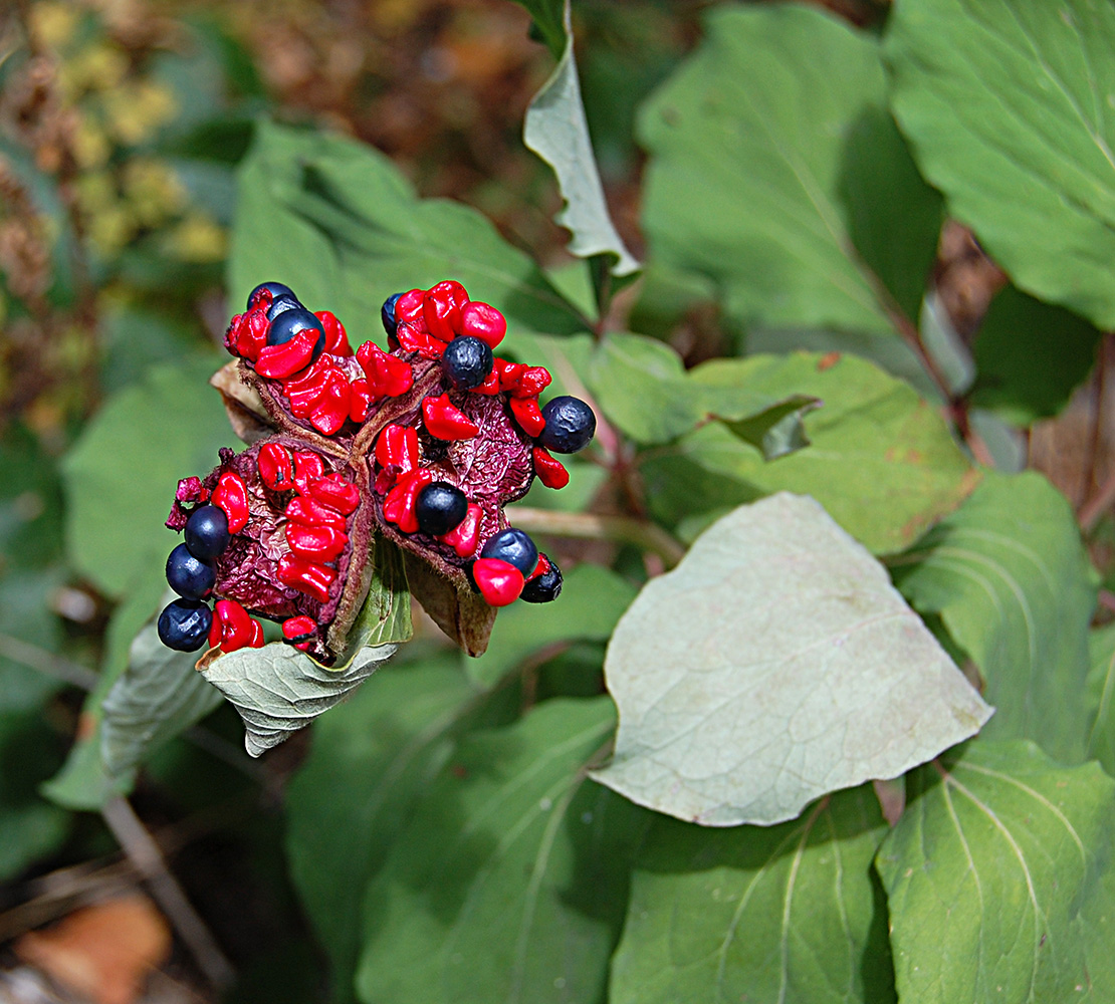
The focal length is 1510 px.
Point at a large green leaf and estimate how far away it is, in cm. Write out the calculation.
Pixel: (775, 673)
Opposite edges: (621, 707), (935, 640)
Size in the image = √((935 − 621)² + (707 − 640)²) = 321 px
True size ≈ 4.7 cm
Distance = focal length × true size / size in the image = 1510 × 4.7 / 321 = 22.1 cm
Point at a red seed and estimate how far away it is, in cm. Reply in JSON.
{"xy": [406, 500], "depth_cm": 18.7}
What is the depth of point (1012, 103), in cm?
25.8
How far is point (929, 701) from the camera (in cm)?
22.1
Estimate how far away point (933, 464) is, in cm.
24.5
